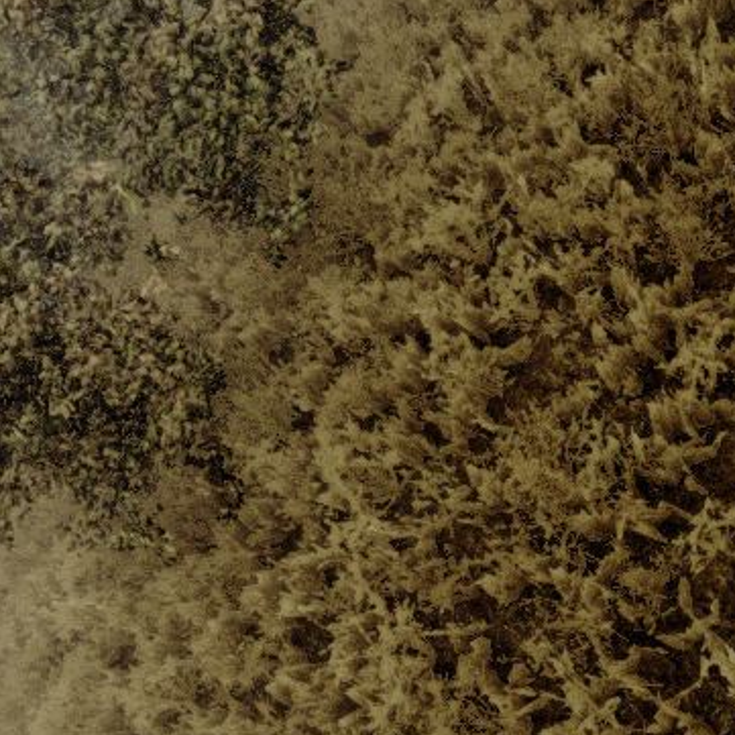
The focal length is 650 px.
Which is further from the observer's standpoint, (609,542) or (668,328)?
(668,328)

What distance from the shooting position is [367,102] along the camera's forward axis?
6434mm

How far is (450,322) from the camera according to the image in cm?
468

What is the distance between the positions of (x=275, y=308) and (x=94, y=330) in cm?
189

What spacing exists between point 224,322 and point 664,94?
4.26 metres

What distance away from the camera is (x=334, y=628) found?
4049mm

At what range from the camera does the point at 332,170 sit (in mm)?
6250

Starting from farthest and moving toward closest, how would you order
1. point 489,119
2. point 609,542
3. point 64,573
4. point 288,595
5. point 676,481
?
point 64,573
point 489,119
point 288,595
point 676,481
point 609,542

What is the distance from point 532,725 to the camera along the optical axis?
345cm

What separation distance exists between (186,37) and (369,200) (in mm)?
1930

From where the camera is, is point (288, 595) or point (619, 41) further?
point (619, 41)

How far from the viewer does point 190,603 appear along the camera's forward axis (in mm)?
4865

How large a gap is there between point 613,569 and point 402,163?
3879 millimetres

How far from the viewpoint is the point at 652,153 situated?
446 centimetres

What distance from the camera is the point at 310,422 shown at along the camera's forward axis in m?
5.41

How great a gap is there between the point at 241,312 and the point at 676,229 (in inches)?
157

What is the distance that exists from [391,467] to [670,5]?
375cm

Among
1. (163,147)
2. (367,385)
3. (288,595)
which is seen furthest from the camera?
(163,147)

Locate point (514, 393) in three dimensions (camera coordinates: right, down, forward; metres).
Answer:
(0.97, 0.17, 4.34)

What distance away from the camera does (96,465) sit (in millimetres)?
3971

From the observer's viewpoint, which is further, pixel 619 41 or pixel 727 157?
pixel 619 41

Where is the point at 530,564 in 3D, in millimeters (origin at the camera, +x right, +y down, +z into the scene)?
(845, 1023, 3433)

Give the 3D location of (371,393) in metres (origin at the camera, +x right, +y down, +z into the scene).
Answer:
(0.03, 0.19, 4.78)
